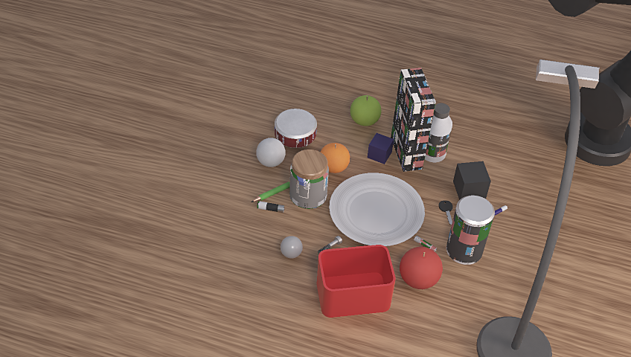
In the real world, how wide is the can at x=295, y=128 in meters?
In reality, the can at x=295, y=128 is 0.08 m wide.
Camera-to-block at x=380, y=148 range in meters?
The block at x=380, y=148 lies at roughly 1.68 m from the camera.
